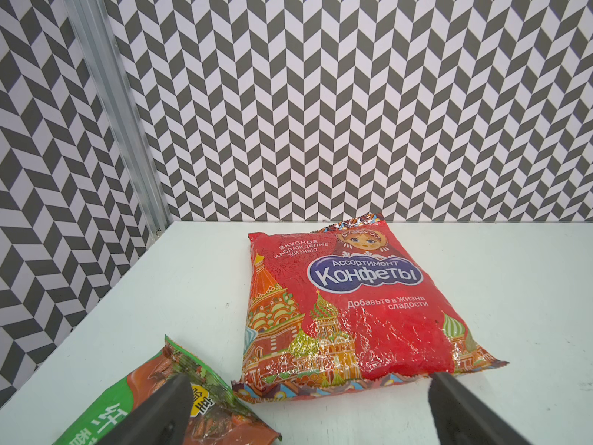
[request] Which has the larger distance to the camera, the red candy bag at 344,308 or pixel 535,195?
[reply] Farther: pixel 535,195
